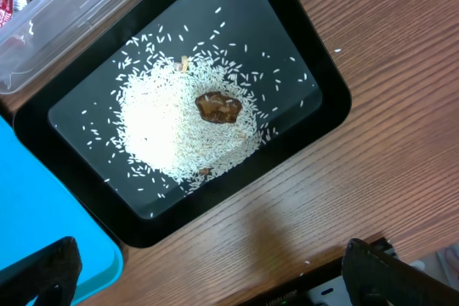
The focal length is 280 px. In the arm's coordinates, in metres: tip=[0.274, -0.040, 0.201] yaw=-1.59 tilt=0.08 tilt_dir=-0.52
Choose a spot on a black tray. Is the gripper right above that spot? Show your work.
Black tray: pixel (54, 141)
Going straight down, the gripper lands at: (203, 120)
Offset right in the image ≈ -0.159 m
Offset up in the image ≈ -0.026 m
Image right, in the arm's axes = (cos(yaw), sin(yaw)) = (cos(-1.59), sin(-1.59)) = (-0.019, -1.000)
Image up, in the arm's axes = (-sin(yaw), cos(yaw)) = (1.000, -0.019)
Move = offset right × image right + offset up × image up = -0.159 × (-0.019, -1.000) + (-0.026) × (1.000, -0.019) = (-0.023, 0.159) m
Target = tip + move = (0.274, -0.040) + (-0.023, 0.159) = (0.251, 0.119) m
Distance to move = √((-0.023)² + 0.159²) = 0.161 m
Lined up (within 0.02 m)? 0.161 ≥ 0.02, so no
